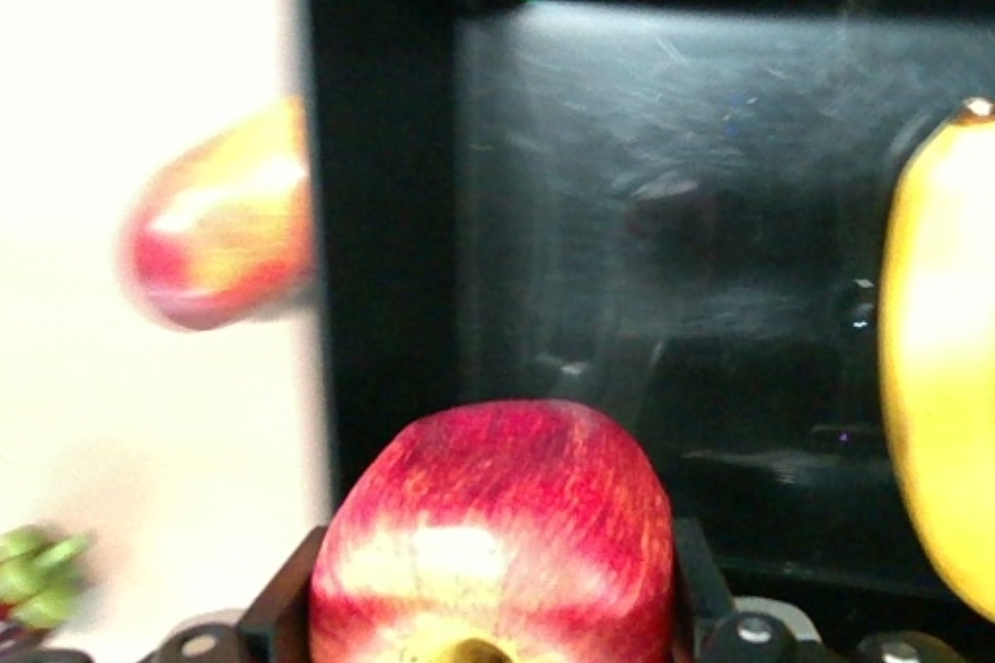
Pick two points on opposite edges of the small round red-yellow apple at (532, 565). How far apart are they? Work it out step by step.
Actual size: about 6.1 cm
Endpoints: (315, 565), (673, 565)
Size in the image = 673 - 315 = 358 px
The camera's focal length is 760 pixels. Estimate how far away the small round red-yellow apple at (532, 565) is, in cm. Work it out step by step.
Distance = focal length * actual size / size in the image = 760 * 6.1 / 358 = 12.9 cm
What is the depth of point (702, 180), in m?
0.268
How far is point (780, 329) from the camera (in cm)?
27.5
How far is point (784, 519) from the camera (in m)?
0.294
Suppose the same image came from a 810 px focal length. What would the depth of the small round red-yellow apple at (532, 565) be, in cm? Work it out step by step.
Distance = focal length * actual size / size in the image = 810 * 6.1 / 358 = 13.8 cm
